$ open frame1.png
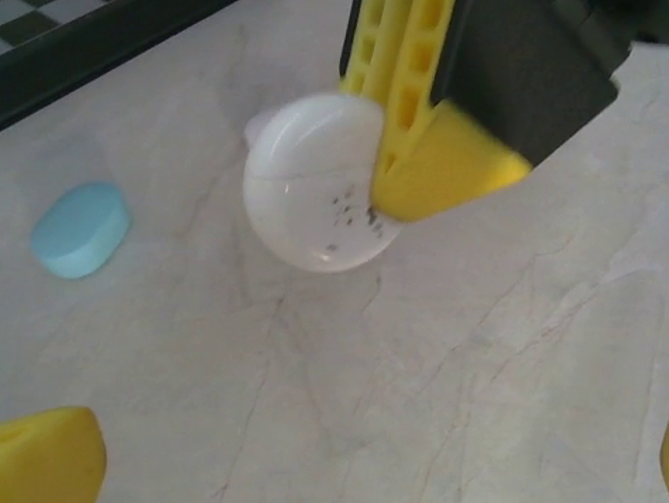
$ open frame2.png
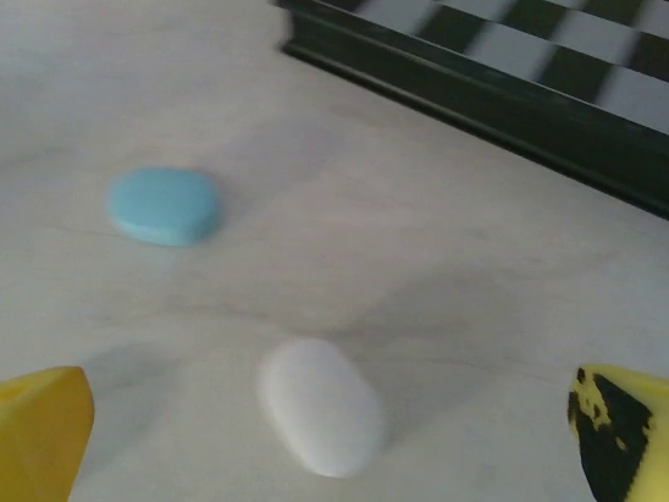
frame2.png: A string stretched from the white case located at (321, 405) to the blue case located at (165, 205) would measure 13 centimeters.
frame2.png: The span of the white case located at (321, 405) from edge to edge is 4 centimeters.
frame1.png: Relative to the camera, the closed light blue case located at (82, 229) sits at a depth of 31 centimeters.
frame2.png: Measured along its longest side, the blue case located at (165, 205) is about 6 centimeters.
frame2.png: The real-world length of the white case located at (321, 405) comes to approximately 6 centimeters.
